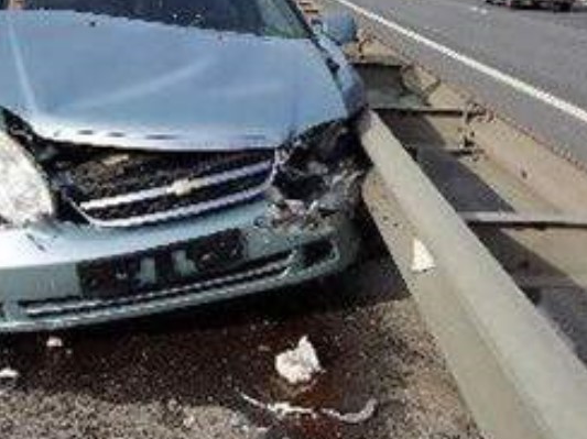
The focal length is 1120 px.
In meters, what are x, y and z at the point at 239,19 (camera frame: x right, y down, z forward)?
(-0.27, -1.00, 5.67)

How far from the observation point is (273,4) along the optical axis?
5894 millimetres

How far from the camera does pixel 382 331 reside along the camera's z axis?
4.26 m

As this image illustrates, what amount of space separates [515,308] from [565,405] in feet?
1.77

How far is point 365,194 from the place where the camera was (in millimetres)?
4343

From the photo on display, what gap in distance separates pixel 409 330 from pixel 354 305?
0.31 meters

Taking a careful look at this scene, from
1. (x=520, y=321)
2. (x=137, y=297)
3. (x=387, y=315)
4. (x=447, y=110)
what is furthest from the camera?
(x=447, y=110)

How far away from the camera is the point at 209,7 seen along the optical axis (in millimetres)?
5785

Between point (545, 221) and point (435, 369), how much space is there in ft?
2.45

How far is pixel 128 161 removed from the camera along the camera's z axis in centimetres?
387

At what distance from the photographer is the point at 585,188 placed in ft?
13.1

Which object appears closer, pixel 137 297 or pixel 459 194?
pixel 137 297

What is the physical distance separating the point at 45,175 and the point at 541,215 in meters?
1.61

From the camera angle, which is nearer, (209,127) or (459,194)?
(209,127)

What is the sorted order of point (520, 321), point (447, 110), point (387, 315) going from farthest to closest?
point (447, 110) → point (387, 315) → point (520, 321)

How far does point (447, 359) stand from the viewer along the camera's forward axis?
2906mm

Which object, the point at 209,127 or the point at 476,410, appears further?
the point at 209,127

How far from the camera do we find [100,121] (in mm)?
3800

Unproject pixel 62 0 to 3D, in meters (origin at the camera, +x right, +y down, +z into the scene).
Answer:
(-1.18, -1.11, 5.75)

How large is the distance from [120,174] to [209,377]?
75 cm

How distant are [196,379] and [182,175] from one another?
69cm

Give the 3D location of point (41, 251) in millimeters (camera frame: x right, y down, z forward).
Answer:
(-794, 101, 3524)

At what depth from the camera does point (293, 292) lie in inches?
179
